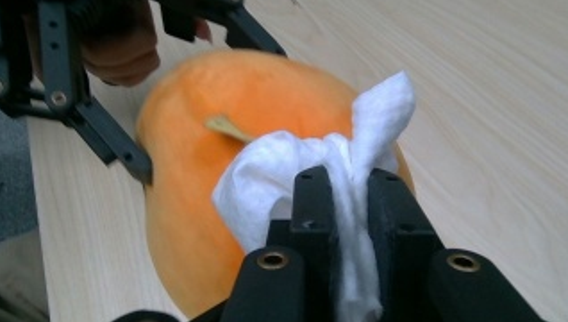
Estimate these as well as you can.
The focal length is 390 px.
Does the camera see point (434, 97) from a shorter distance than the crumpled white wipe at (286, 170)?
Nope
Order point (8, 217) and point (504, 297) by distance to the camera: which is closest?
Point (504, 297)
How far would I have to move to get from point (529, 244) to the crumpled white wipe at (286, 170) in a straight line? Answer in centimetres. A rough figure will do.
Roughly 17 cm
